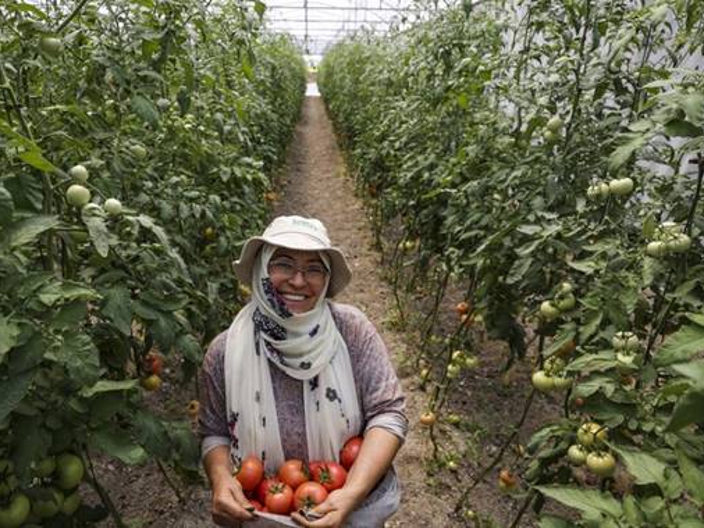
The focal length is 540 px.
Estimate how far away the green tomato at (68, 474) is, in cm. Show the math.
Endpoints: (69, 453), (69, 490)
Real span ≈ 8.4 cm
Apparent span = 490 − 453 = 37 px
Depth = focal length × real span ÷ apparent span = 540 × 8.4 ÷ 37 = 122.6 cm
